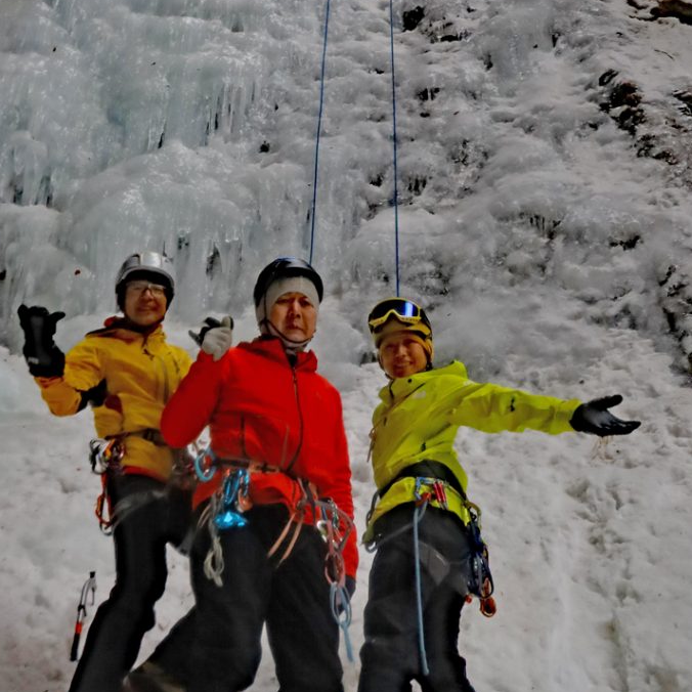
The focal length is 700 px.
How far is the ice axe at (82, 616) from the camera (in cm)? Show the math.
Opposite edges: (94, 570), (70, 661)
Real size ≈ 36.7 cm
Size in pixels = √((94 - 70)² + (661 - 570)²) = 94 px
Depth = focal length × real size / size in pixels = 700 × 36.7 / 94 = 273.3 cm
